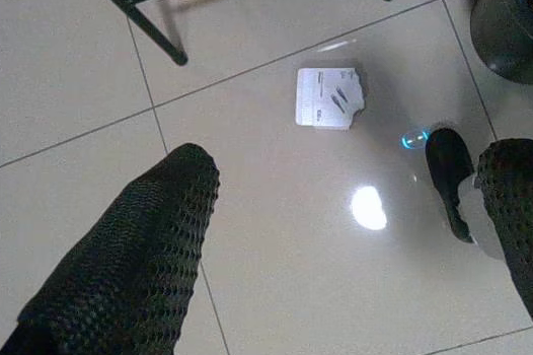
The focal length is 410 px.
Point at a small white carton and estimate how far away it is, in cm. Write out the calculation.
Position in the image: (327, 97)
Edges: (296, 98), (364, 98)
Size in the image = 364 - 296 = 68 px
Actual size ~ 11.4 cm
Distance = focal length * actual size / size in the image = 410 * 11.4 / 68 = 68.7 cm
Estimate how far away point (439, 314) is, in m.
0.660
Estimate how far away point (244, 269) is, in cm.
72.2
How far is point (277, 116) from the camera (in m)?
0.720
